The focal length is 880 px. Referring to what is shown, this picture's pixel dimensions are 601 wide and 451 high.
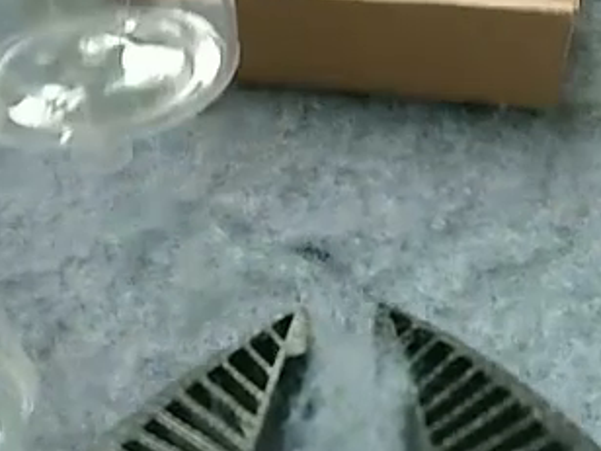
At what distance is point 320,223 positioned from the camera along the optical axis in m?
0.272

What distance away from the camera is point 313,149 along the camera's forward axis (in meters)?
0.292

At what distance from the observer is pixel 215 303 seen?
256mm

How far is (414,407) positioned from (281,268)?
0.511 ft

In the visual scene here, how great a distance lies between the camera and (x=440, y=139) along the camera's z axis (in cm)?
29.1

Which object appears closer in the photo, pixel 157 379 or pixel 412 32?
pixel 157 379

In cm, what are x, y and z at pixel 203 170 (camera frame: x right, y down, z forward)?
(-3.1, -1.8, 28.8)

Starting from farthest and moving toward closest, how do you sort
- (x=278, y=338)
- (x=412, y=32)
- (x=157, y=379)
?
(x=412, y=32), (x=157, y=379), (x=278, y=338)

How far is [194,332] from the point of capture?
250 mm

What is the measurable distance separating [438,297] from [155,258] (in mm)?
85

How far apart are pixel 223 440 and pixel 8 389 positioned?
0.506 feet

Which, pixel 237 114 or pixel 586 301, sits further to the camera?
pixel 237 114

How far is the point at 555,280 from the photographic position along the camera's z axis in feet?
0.831

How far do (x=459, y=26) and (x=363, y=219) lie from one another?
0.220 ft

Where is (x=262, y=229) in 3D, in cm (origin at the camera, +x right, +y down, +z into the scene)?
(-1.2, 0.1, 27.2)

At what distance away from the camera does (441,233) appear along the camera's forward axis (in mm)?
267

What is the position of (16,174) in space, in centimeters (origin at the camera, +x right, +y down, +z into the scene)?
(-9.1, -1.7, 29.2)

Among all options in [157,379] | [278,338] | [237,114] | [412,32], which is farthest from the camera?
[237,114]

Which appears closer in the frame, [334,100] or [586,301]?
[586,301]

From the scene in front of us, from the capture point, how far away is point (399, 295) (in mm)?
253

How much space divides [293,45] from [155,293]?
0.091 metres

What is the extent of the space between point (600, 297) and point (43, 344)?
157 millimetres

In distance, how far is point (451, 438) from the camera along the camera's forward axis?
0.102 metres
